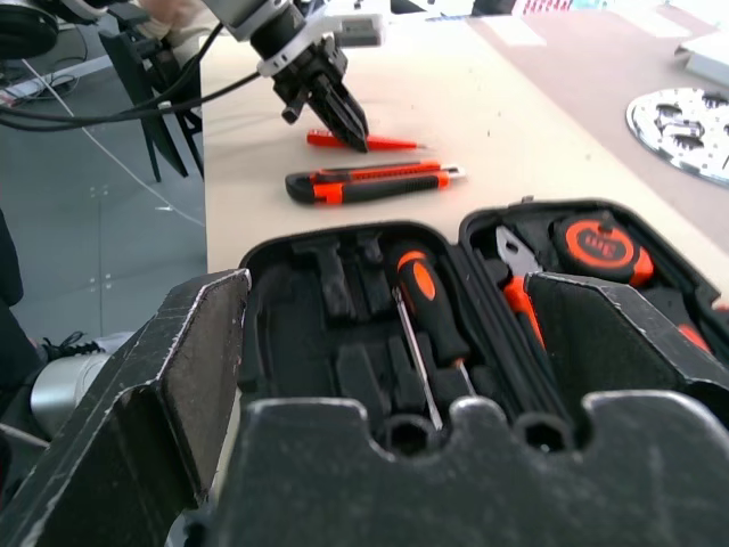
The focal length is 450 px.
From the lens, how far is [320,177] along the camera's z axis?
0.366m

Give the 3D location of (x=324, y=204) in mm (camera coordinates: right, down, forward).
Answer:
(-31, -53, 372)

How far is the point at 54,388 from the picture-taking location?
36.5 cm

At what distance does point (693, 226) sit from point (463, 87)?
0.284 m

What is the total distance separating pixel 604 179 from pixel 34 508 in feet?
1.477

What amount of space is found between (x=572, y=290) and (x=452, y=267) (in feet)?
0.675

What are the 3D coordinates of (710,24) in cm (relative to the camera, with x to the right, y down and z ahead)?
(52.0, -36.5, 68.1)

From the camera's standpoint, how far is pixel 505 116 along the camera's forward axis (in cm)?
48.1

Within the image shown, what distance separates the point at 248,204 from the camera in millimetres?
371

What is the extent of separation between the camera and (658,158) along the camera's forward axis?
430 millimetres

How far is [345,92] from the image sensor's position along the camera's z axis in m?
0.394

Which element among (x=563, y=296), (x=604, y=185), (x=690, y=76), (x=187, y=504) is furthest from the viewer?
(x=690, y=76)

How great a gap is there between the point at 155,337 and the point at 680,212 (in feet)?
1.409

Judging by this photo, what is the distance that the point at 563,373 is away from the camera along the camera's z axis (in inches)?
3.48

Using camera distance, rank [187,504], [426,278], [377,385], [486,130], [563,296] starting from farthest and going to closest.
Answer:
[486,130], [426,278], [377,385], [563,296], [187,504]

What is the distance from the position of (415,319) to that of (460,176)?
0.569 ft

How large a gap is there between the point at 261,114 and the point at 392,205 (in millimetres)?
196

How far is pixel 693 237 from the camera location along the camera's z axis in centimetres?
35.2

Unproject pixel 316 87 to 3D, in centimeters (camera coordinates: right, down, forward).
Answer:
(-3.8, -15.0, 37.4)

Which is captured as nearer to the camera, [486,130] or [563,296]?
[563,296]

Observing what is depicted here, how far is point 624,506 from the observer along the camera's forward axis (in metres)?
0.041

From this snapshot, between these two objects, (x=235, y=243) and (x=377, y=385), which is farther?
(x=235, y=243)

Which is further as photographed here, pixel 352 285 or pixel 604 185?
pixel 604 185
